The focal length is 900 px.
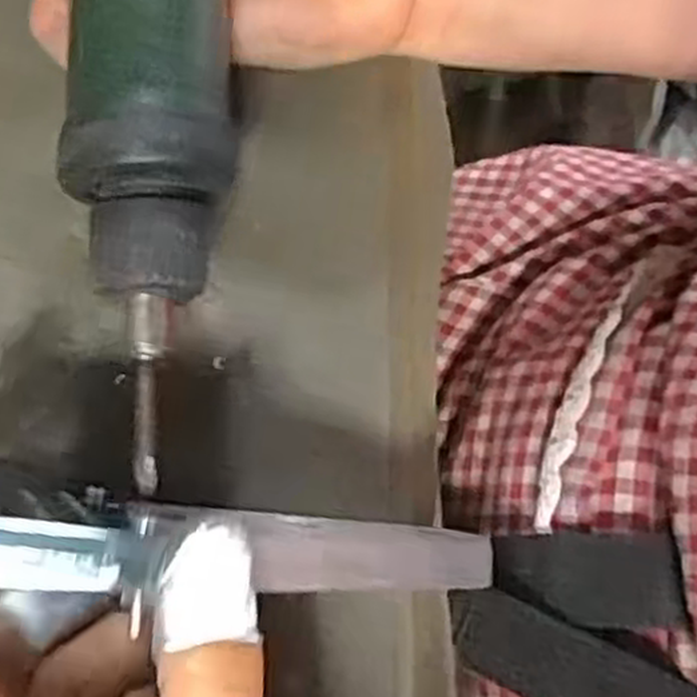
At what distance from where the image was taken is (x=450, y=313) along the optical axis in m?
0.408

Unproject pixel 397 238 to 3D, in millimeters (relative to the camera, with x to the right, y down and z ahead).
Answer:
(14, -37, 296)

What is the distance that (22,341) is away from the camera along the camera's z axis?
25.0cm

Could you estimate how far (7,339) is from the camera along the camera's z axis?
0.249 metres

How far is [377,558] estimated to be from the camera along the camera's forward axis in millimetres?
225

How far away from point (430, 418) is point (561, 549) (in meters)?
0.057

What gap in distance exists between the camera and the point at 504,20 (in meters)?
0.262

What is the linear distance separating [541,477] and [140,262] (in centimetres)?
17.1

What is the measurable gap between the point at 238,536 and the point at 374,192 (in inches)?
5.60

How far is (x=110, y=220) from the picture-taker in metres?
0.193

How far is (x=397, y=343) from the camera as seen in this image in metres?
0.284

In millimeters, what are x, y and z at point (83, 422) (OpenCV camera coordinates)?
(-75, 20, 251)

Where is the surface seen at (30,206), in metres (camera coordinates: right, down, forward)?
(-0.095, -0.042, 0.255)

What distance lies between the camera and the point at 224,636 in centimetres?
17.9

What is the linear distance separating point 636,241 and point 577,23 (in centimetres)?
13.1

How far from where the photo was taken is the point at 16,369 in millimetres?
249
